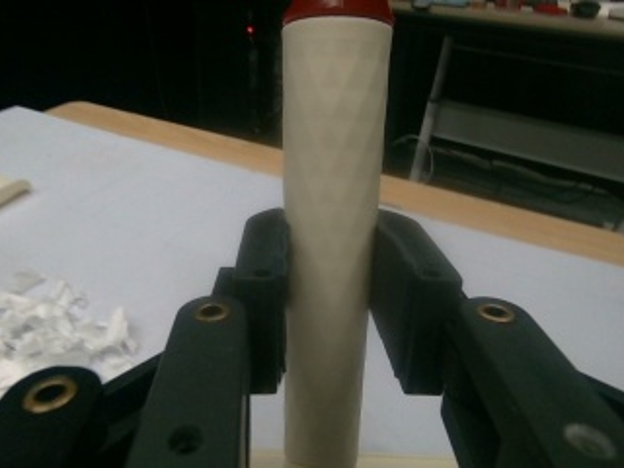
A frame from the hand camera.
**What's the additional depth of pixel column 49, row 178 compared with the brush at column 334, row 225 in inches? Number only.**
13.7

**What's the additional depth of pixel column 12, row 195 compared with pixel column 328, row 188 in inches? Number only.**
12.3

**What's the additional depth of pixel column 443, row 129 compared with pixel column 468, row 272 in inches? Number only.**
49.8

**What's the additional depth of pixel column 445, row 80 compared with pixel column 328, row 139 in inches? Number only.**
56.9

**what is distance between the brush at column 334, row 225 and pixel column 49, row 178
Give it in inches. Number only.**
17.8

